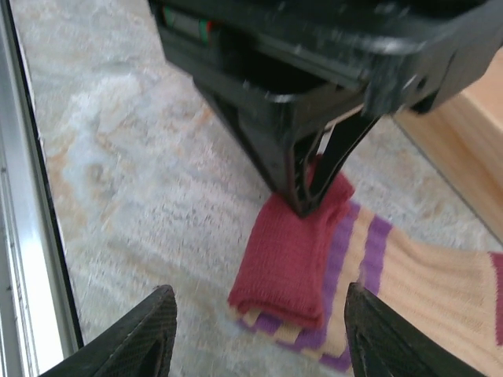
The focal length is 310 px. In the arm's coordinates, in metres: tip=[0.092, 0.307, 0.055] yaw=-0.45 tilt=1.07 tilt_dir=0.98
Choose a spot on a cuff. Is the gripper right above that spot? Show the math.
Cuff: pixel (287, 263)
Going straight down, the gripper lands at: (232, 329)
Error right in the picture ~ 0.018 m
Error up in the picture ~ 0.023 m
Picture right, in the arm's axes = (cos(yaw), sin(yaw)) = (cos(-0.45), sin(-0.45)) = (0.900, -0.435)
Picture up, in the arm's axes = (-sin(yaw), cos(yaw)) = (0.435, 0.900)
Move = error right * picture right + error up * picture up = 0.018 * (0.900, -0.435) + 0.023 * (0.435, 0.900) = (0.026, 0.013) m
New position = tip + move = (0.092, 0.307) + (0.026, 0.013) = (0.118, 0.320) m
Length of the move = sqrt(0.026**2 + 0.013**2) = 0.029 m
Lined up (within 0.02 m)? 0.029 >= 0.02, so no
